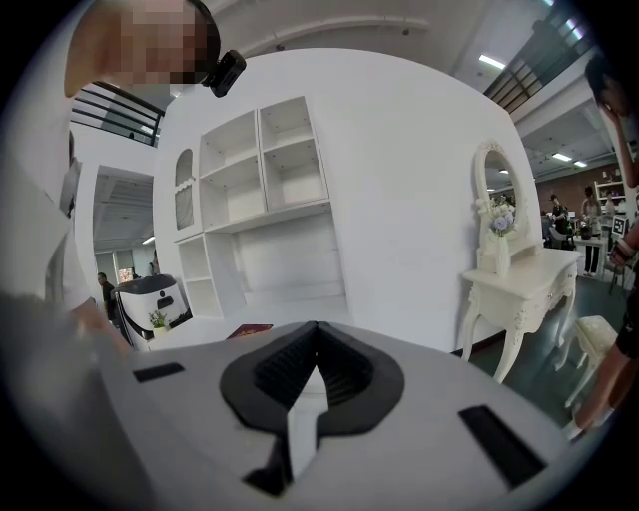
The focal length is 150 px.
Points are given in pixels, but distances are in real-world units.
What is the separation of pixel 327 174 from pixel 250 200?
1.843 ft

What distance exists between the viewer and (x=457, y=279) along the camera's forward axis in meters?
0.76

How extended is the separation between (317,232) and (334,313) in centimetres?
47.5

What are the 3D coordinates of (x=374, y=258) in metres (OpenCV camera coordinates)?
(0.319, 0.049, 0.829)

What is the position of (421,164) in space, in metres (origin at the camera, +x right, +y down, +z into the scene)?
(0.619, -0.520, 0.731)

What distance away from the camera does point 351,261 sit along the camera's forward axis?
33.47 inches

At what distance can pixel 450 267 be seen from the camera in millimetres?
765

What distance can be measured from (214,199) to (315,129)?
0.71 m

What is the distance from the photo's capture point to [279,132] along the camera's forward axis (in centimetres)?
84.3

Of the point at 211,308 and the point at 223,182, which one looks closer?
the point at 223,182

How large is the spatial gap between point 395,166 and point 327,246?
0.63 metres

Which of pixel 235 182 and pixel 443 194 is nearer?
pixel 443 194

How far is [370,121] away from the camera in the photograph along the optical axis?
745 mm

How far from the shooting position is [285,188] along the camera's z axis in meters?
0.88

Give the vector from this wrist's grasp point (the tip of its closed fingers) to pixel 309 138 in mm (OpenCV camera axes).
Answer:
(-40, -577, 502)

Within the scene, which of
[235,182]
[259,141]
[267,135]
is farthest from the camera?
[235,182]

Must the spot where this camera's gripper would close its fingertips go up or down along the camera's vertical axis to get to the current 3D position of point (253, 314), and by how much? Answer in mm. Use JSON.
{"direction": "down", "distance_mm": 314}

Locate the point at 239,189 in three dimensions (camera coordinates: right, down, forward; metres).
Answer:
(-0.537, -0.413, 0.905)

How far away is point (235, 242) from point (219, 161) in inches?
23.28

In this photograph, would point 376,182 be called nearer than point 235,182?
Yes

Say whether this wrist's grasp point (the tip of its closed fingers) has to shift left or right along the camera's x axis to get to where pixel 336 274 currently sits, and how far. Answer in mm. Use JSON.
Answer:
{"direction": "right", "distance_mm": 116}

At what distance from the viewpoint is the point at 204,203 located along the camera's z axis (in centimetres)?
71.6

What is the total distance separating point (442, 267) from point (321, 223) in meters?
0.80

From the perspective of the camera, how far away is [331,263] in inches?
35.47

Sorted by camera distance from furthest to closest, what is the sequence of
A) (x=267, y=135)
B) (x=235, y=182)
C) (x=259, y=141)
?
(x=235, y=182), (x=267, y=135), (x=259, y=141)

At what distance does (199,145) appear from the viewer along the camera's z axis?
25.94 inches

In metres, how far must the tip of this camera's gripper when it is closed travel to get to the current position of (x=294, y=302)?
0.84
